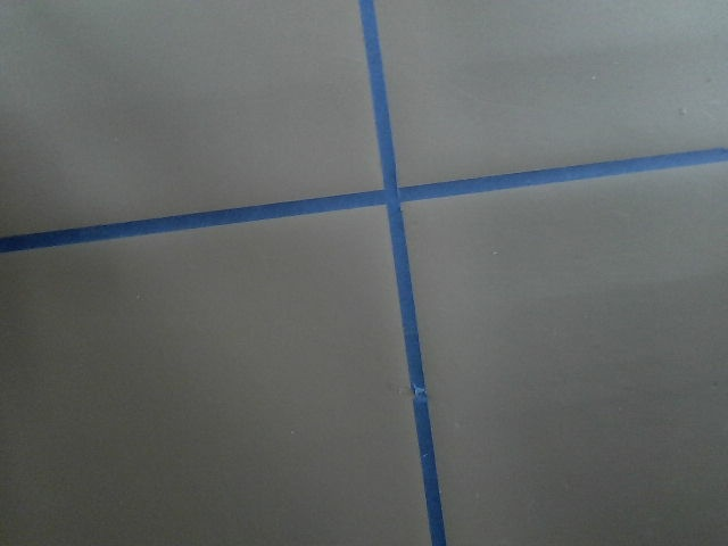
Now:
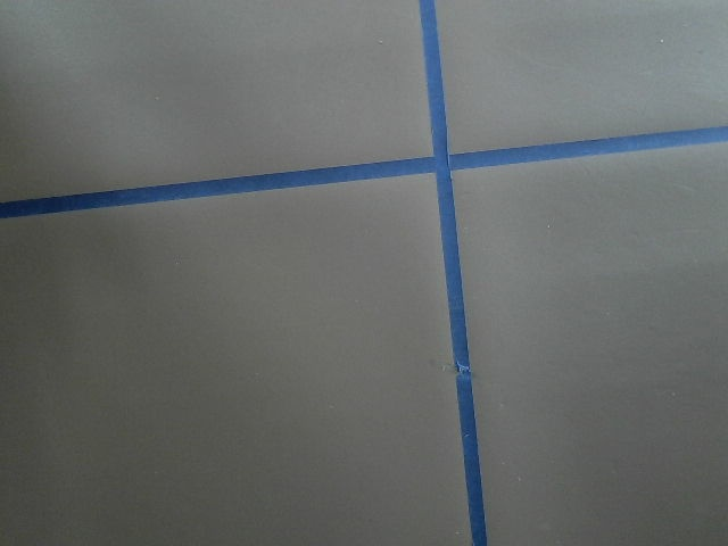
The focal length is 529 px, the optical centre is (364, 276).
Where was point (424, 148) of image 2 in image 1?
[375, 182]
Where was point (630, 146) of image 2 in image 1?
[568, 175]
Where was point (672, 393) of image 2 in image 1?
[617, 407]
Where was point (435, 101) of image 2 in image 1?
[384, 138]
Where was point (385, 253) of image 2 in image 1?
[340, 282]
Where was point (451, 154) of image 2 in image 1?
[399, 187]
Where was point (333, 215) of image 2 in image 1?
[290, 247]
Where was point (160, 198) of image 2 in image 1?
[121, 235]
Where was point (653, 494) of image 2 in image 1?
[604, 505]
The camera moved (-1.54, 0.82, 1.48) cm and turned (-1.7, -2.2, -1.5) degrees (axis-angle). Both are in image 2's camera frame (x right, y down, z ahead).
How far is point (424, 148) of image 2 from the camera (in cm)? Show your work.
Same point in image 1: (375, 182)
Lens distortion: small
With the camera's turn undone = (375, 182) rotated by (1.7, 2.2, 1.5) degrees = (398, 166)
Disparity in x = 398 − 424 = -26 px
Pixels from centre = 398 − 364 = 34 px
Depth = (focal length × move right − pixels from centre × move ahead) ÷ disparity = (529 × (-1.54) − 34 × 1.48) ÷ (-26) = (-814.66 − 50.32) ÷ (-26) = -864.98 ÷ (-26) = 33.3 cm
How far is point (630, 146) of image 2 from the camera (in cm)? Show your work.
Same point in image 1: (568, 175)
Lens distortion: small
With the camera's turn undone = (568, 175) rotated by (1.7, 2.2, 1.5) degrees = (596, 163)
Disparity in x = 596 − 630 = -34 px
Pixels from centre = 596 − 364 = 232 px
Depth = (focal length × move right − pixels from centre × move ahead) ÷ disparity = (529 × (-1.54) − 232 × 1.48) ÷ (-34) = (-814.66 − 343.36) ÷ (-34) = -1158.02 ÷ (-34) = 34.1 cm
